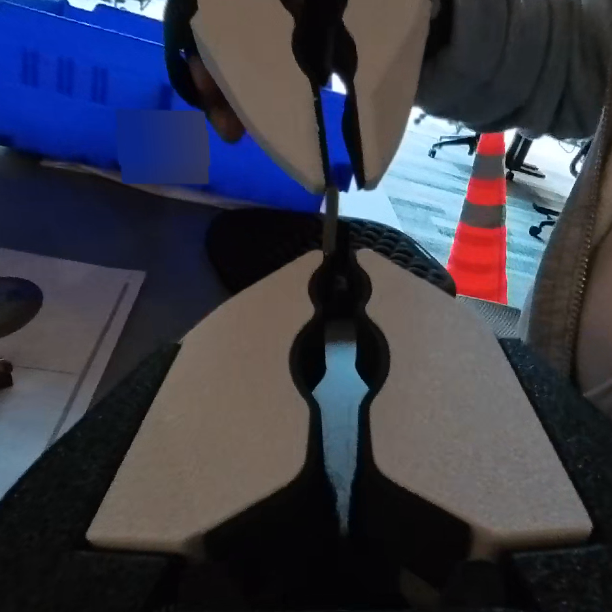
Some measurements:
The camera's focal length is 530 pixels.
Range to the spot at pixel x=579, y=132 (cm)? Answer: 32.3cm
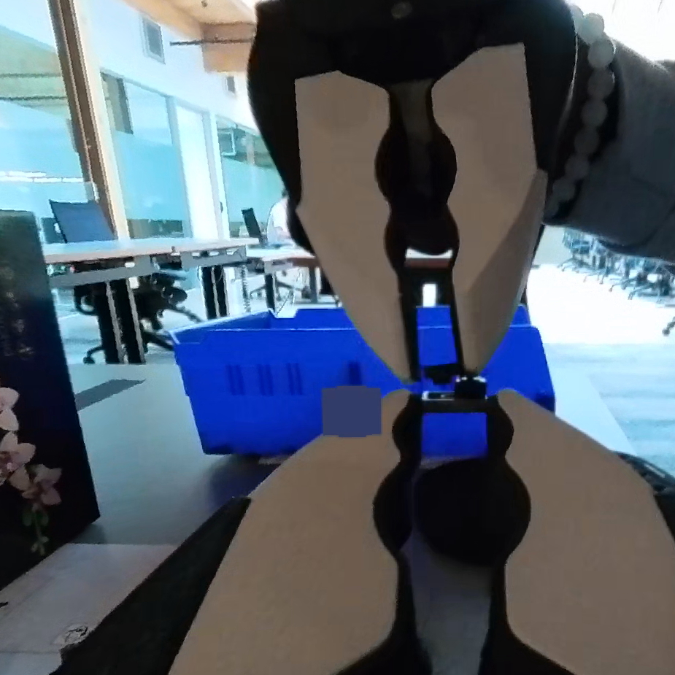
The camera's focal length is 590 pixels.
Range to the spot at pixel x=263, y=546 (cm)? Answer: 8.5cm
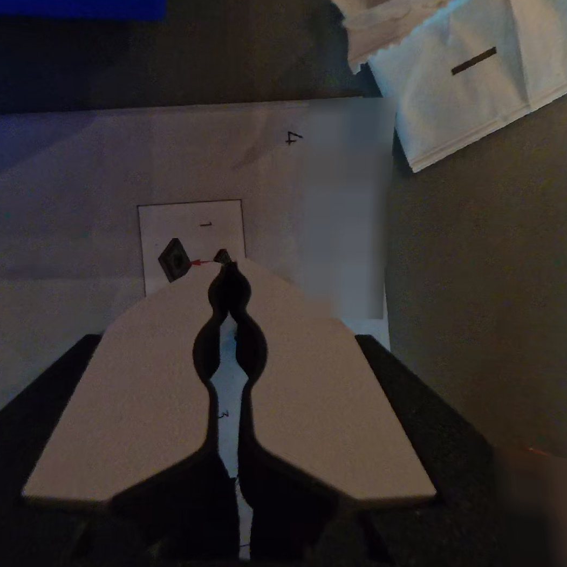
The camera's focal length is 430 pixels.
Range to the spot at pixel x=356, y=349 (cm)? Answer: 9.3cm
